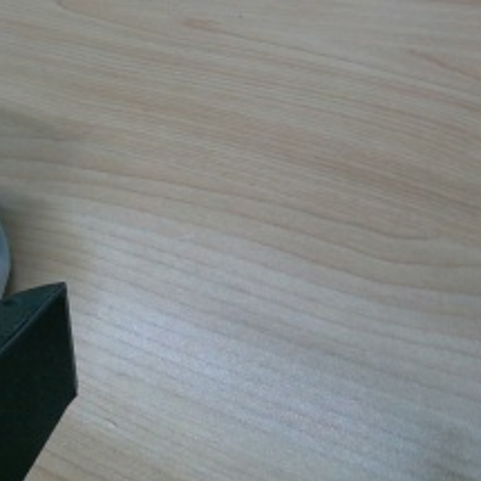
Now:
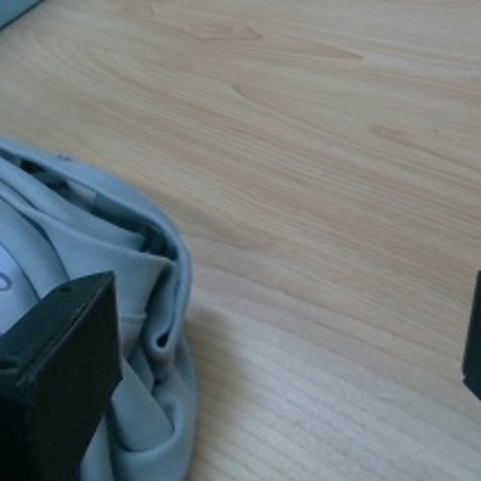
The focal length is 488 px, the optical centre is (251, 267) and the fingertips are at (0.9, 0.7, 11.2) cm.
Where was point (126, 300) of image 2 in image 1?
out of view
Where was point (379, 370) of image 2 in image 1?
[179, 217]
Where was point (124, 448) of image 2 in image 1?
out of view
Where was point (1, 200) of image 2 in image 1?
out of view
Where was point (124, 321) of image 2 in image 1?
out of view
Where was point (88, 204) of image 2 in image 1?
out of view
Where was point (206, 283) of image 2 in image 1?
[27, 174]
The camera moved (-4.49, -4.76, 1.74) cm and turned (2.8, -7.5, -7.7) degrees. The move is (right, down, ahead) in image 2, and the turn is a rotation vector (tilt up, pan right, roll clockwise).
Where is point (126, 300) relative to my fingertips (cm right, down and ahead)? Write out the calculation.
Same point in image 1: out of view, so can't triangulate
Estimated depth ≈ 13.9 cm
Right of the camera = (x − centre x) × depth / focal length = (126 − 251) × 13.9 / 488 = -3.6 cm
Down from the camera = (y − centre y) × depth / focal length = (300 − 267) × 13.9 / 488 = 0.9 cm
From the fingertips = (right, down, depth) − fingertips = (-3.6, 0.9, 13.9) − (0.9, 0.7, 11.2) = (-4.5, 0.2, 2.7) cm
Between the fingers? no
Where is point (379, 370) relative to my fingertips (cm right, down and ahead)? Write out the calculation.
Same point in image 1: (179, 217)
Lens distortion: small
Without the rotation = (179, 217) rotated by (-2.8, 7.5, 7.7) degrees = (249, 237)
Shift in y = 237 − 370 = -133 px
Pixels from centre = 237 − 267 = -30 px
Depth = (focal length × move down − pixels from centre × move ahead) / shift = (488 × (-4.76) − (-30) × 1.74) / (-133) = (-2322.88 − (-52.2)) / (-133) = -2270.68 / (-133) = 17.1 cm
Right of the camera = (x − centre x) × depth / focal length = (379 − 251) × 17.1 / 488 = 4.5 cm
Down from the camera = (y − centre y) × depth / focal length = (370 − 267) × 17.1 / 488 = 3.6 cm
From the fingertips = (right, down, depth) − fingertips = (4.5, 3.6, 17.1) − (0.9, 0.7, 11.2) = (3.6, 2.9, 5.9) cm
Between the fingers? no
